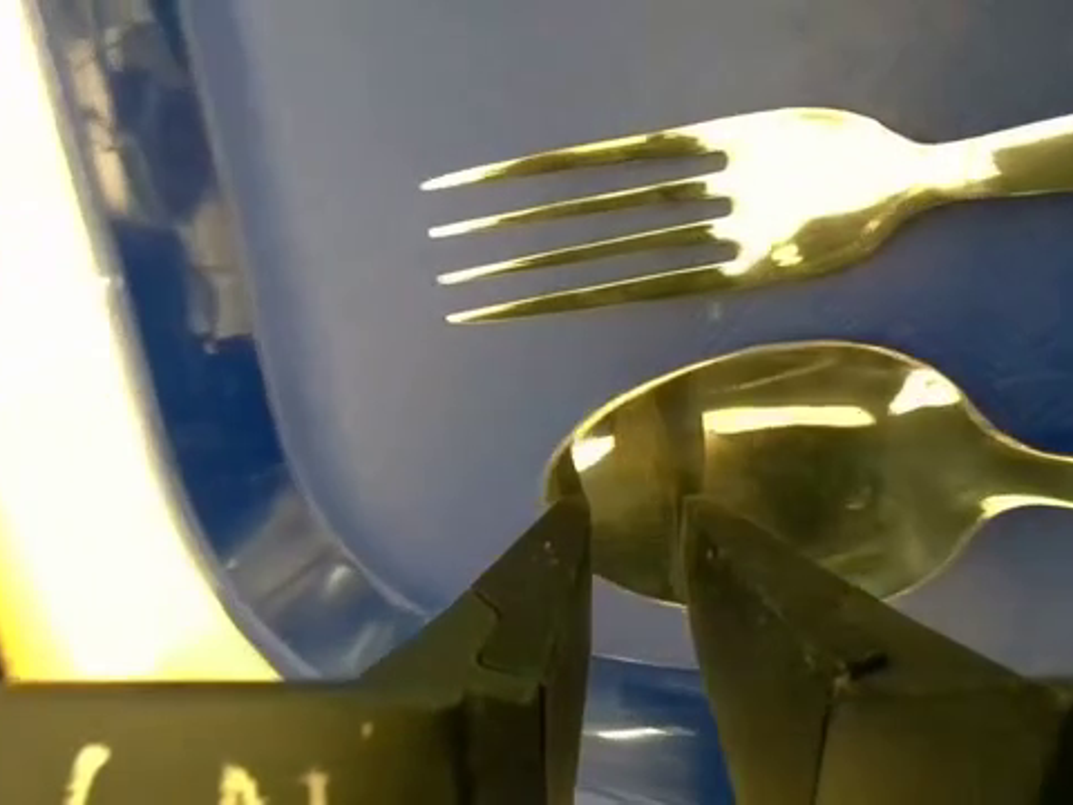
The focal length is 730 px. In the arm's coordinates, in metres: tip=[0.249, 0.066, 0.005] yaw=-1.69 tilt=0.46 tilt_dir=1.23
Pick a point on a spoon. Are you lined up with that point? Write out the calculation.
Spoon: at (843, 479)
Going straight down, the gripper lands at: (657, 525)
Gap right in the picture ≈ 0.026 m
Gap up in the picture ≈ 0.008 m
Picture right, in the arm's axes = (cos(yaw), sin(yaw)) = (cos(-1.69), sin(-1.69)) = (-0.119, -0.993)
Picture up, in the arm's axes = (-sin(yaw), cos(yaw)) = (0.993, -0.119)
Move = gap right × picture right + gap up × picture up = 0.026 × (-0.119, -0.993) + 0.008 × (0.993, -0.119) = (0.005, -0.027) m
Goal = tip + move = (0.249, 0.066) + (0.005, -0.027) = (0.254, 0.039) m
Length of the move = √(0.005² + (-0.027)²) = 0.027 m
Lined up (within 0.02 m)? 0.027 ≥ 0.02, so no
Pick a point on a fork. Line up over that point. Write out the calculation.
Fork: at (754, 204)
Going straight down, the gripper lands at: (657, 525)
Gap right in the picture ≈ 0.010 m
Gap up in the picture ≈ 0.049 m
Picture right, in the arm's axes = (cos(yaw), sin(yaw)) = (cos(-1.69), sin(-1.69)) = (-0.119, -0.993)
Picture up, in the arm's axes = (-sin(yaw), cos(yaw)) = (0.993, -0.119)
Move = gap right × picture right + gap up × picture up = 0.010 × (-0.119, -0.993) + 0.049 × (0.993, -0.119) = (0.047, -0.016) m
Goal = tip + move = (0.249, 0.066) + (0.047, -0.016) = (0.296, 0.050) m
Length of the move = √(0.047² + (-0.016)²) = 0.050 m
Lined up before the move (within 0.02 m)? 0.050 ≥ 0.02, so no
